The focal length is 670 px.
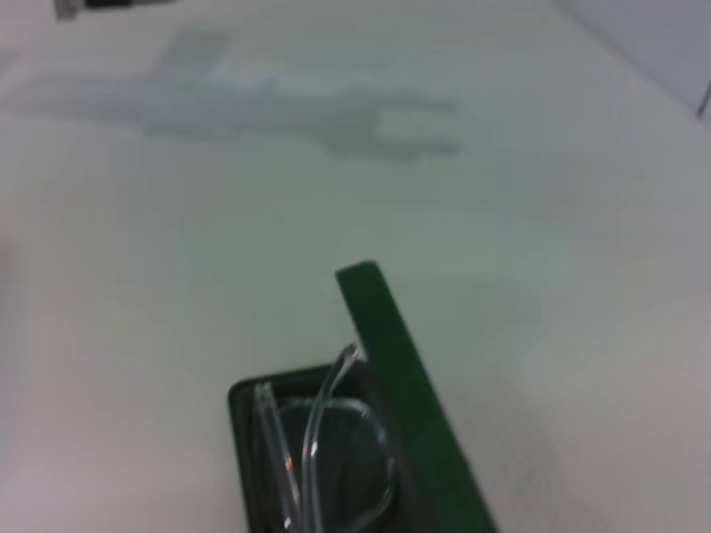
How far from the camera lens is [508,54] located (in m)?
0.553

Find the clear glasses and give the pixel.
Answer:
(319,442)

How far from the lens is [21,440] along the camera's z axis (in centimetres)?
29.0

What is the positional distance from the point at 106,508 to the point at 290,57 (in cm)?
37.3

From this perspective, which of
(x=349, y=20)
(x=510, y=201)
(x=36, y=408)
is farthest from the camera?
(x=349, y=20)

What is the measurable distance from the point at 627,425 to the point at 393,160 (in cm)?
22.0

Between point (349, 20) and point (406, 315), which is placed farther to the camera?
point (349, 20)

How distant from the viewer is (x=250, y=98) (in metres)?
0.488

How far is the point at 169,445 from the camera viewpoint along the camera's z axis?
292mm

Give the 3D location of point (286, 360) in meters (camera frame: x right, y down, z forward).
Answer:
(-0.037, 0.045, 0.327)

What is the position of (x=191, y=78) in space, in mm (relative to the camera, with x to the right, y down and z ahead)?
(-127, -142, 503)

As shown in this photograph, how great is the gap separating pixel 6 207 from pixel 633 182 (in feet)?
1.264

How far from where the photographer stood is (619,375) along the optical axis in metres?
0.334

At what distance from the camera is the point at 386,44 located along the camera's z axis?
55.4cm

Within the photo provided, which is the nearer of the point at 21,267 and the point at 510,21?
the point at 21,267

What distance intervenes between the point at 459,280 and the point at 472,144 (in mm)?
130

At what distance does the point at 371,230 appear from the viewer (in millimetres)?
396

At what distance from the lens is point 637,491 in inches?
11.48
